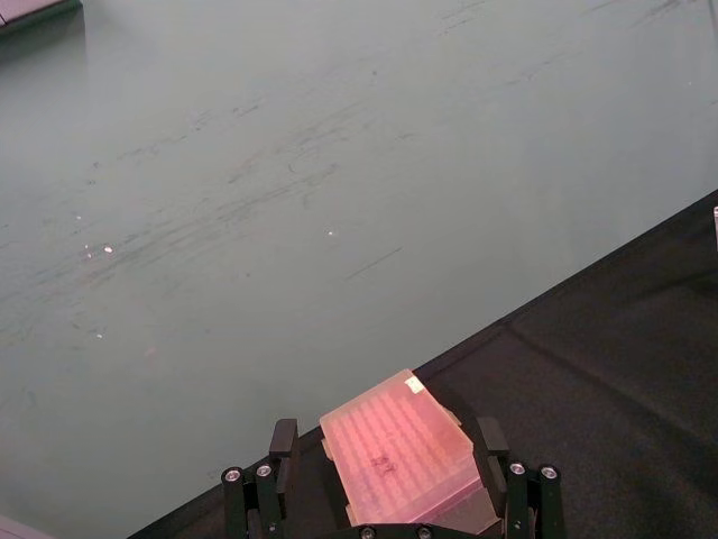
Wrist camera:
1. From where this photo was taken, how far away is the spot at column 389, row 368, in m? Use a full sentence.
Seen from the camera, the spot at column 389, row 368 lies at a depth of 0.822 m.
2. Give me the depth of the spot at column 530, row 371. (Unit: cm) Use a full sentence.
The camera sees the spot at column 530, row 371 at a depth of 34.0 cm.
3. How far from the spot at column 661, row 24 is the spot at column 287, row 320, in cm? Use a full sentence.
The spot at column 287, row 320 and the spot at column 661, row 24 sit about 89.6 cm from each other.
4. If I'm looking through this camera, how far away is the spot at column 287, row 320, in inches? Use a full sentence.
From where the picture was taken, the spot at column 287, row 320 is about 29.1 in away.
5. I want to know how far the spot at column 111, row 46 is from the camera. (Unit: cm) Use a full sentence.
From where the picture was taken, the spot at column 111, row 46 is about 59.0 cm away.
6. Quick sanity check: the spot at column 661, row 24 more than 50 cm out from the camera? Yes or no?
Yes
